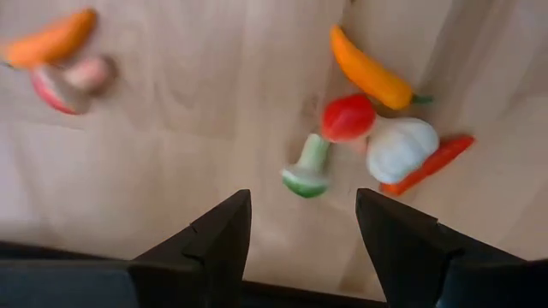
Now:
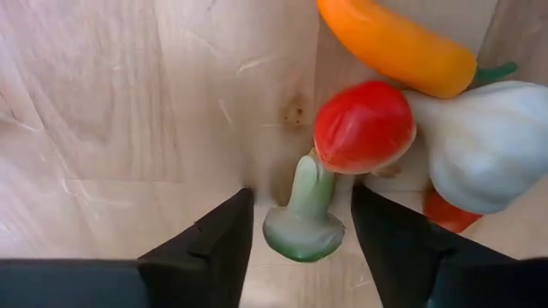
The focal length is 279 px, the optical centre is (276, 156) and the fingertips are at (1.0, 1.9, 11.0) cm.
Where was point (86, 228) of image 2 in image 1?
[159, 164]
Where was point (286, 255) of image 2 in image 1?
[295, 189]
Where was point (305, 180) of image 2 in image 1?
[311, 147]
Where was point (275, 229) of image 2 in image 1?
[288, 174]
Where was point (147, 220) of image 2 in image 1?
[203, 163]
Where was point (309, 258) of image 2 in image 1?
[308, 192]
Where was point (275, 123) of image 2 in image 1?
[298, 110]
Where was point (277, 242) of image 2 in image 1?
[291, 180]
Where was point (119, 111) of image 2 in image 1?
[205, 89]
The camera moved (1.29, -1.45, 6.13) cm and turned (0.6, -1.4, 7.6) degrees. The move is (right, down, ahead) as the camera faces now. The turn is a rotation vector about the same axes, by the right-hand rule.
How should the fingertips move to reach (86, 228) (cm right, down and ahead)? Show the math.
Match in image 1: (159, 164)
Lens distortion: small
With the camera's turn undone = (159, 164) rotated by (-0.6, 1.4, -7.6) degrees = (169, 182)
Parallax in x = 169 - 86 = 83 px
Pixels from centre = 169 - 276 = -107 px
Depth = (focal length * move right - pixels from centre * move ahead) / parallax = (279 * 1.29 - (-107) * 6.13) / 83 = (359.91 - (-655.91)) / 83 = 1015.82 / 83 = 12.2 cm
Right of the camera = (x - centre x) * depth / focal length = (86 - 276) * 12.2 / 279 = -8.3 cm
Down from the camera = (y - centre y) * depth / focal length = (228 - 156) * 12.2 / 279 = 3.1 cm
Offset = (right, down, depth) - fingertips = (-8.3, 3.1, 12.2) - (1.0, 1.9, 11.0) = (-9.3, 1.2, 1.2) cm
Between the fingers? no
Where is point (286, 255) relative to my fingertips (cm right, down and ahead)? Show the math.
Match in image 1: (295, 189)
Lens distortion: small
With the camera's turn undone = (295, 189) rotated by (-0.6, 1.4, -7.6) degrees = (306, 189)
Parallax in y = 189 - 255 = -66 px
Pixels from centre = 189 - 156 = 33 px
Depth = (focal length * move down - pixels from centre * move ahead) / parallax = (279 * (-1.45) - 33 * 6.13) / (-66) = (-404.55 - 202.29) / (-66) = -606.84 / (-66) = 9.2 cm
Right of the camera = (x - centre x) * depth / focal length = (286 - 276) * 9.2 / 279 = 0.3 cm
Down from the camera = (y - centre y) * depth / focal length = (255 - 156) * 9.2 / 279 = 3.3 cm
Offset = (right, down, depth) - fingertips = (0.3, 3.3, 9.2) - (1.0, 1.9, 11.0) = (-0.7, 1.4, -1.8) cm
Between the fingers? yes
